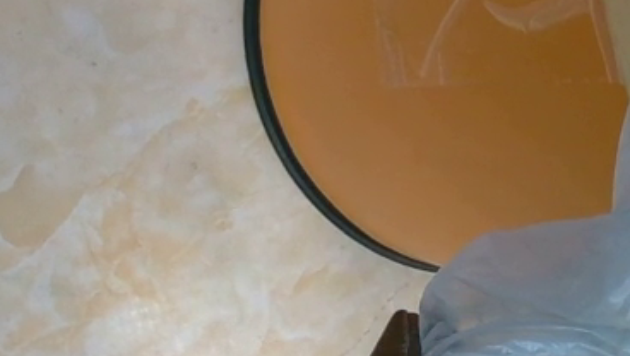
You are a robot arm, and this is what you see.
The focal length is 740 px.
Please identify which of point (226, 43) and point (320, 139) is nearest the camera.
point (320, 139)
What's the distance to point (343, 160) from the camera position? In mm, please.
282
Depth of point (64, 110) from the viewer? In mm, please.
321
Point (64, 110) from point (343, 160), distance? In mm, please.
120
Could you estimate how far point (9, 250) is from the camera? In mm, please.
317
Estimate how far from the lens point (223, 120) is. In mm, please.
338
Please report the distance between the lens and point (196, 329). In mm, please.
338
